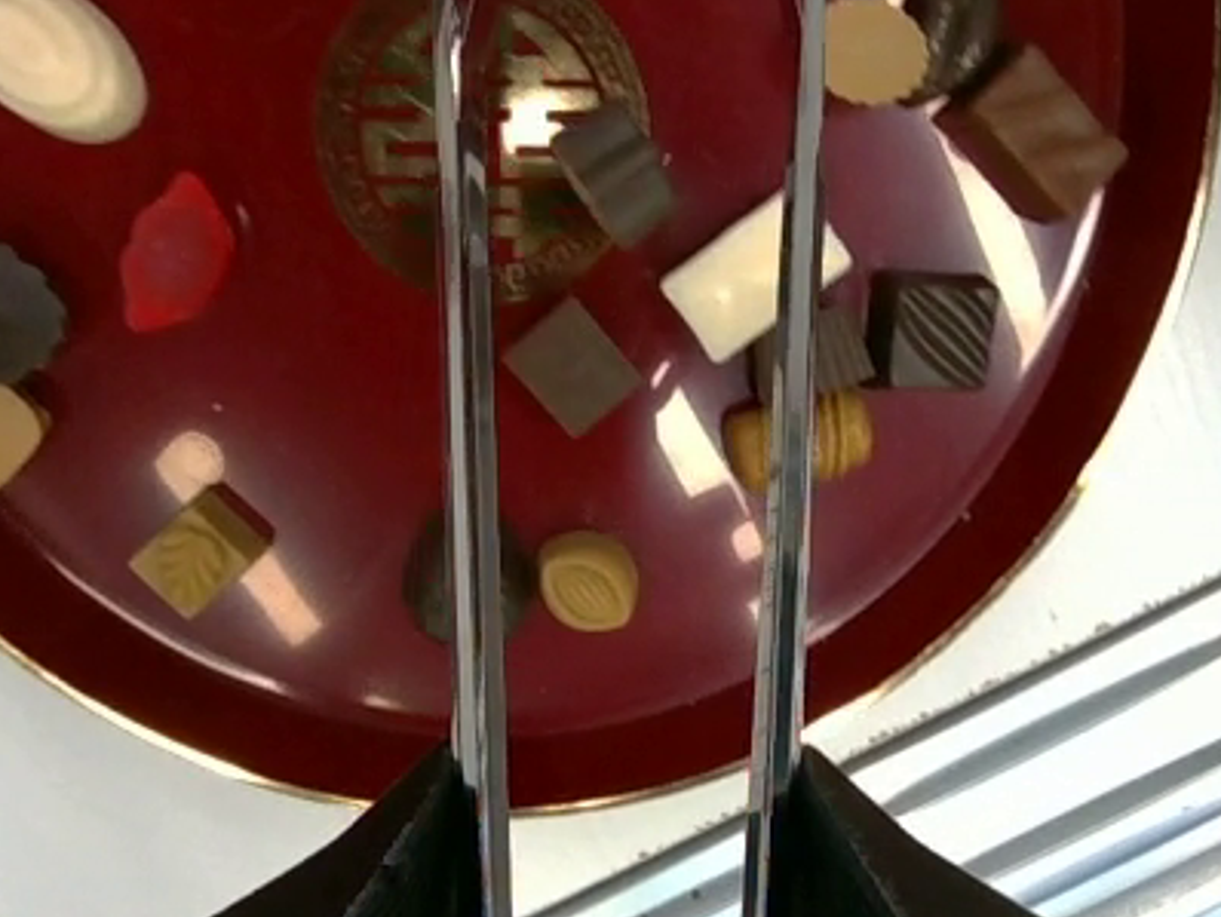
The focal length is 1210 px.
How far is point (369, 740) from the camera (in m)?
0.294
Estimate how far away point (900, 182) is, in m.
0.264
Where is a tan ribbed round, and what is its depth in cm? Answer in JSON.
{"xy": [587, 578], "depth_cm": 27.5}
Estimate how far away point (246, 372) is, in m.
0.268
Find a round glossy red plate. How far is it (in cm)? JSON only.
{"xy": [326, 403], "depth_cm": 27.1}
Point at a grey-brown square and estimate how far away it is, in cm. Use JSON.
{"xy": [575, 363], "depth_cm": 25.5}
